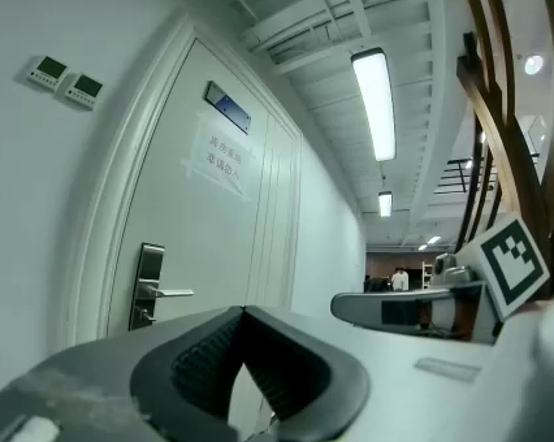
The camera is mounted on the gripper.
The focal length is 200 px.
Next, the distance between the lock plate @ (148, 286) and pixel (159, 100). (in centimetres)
Straight line: 58 centimetres.

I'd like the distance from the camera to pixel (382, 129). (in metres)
Looks like 1.42 metres.

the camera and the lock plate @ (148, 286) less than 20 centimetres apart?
No.

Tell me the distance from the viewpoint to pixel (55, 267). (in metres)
It's roughly 0.26 metres from the lens.

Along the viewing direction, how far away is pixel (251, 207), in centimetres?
Its depth is about 90 centimetres.

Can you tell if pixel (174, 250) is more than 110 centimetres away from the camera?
No.

